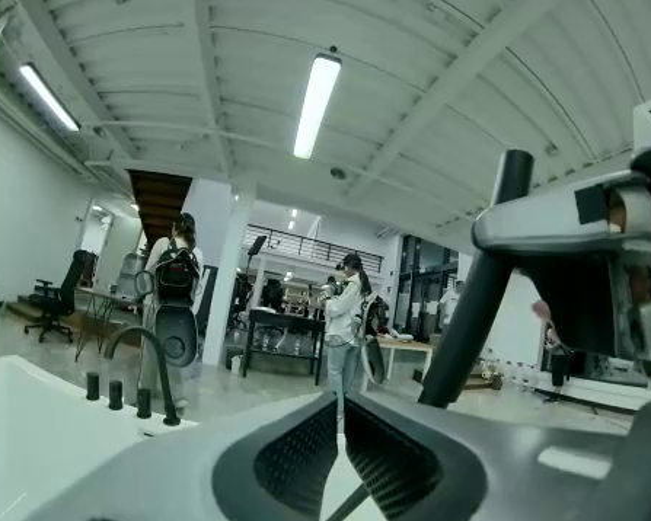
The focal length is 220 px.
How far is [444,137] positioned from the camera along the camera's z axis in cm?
201.4

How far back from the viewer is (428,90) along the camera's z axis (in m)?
1.537

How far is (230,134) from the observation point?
226.0 centimetres

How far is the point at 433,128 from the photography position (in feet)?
6.436

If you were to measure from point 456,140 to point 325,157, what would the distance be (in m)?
1.577

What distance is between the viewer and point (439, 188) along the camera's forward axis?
2.878 metres

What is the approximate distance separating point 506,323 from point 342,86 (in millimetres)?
5162

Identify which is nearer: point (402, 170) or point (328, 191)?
point (402, 170)

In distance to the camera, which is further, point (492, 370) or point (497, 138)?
point (492, 370)

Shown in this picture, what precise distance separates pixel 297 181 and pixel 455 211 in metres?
2.473

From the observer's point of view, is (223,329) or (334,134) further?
(223,329)

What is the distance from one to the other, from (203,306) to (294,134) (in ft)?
8.766

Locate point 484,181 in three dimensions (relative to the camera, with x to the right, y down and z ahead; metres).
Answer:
(2.048, -1.096, 2.447)

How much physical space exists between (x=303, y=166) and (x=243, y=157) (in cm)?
87.8

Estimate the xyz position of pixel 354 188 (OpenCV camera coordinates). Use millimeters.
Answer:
(429, -1092, 3257)

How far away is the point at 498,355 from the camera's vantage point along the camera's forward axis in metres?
3.690

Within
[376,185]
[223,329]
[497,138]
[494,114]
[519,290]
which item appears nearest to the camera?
[494,114]

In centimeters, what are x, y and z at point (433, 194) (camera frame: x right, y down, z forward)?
(159.3, -102.4, 306.0)

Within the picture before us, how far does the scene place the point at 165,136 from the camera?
2.582m

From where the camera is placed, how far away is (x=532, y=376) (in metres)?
2.854

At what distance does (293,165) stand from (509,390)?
5.389m

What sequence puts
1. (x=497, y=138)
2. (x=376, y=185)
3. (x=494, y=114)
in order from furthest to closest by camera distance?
(x=376, y=185)
(x=497, y=138)
(x=494, y=114)

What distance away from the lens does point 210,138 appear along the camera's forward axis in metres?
2.663
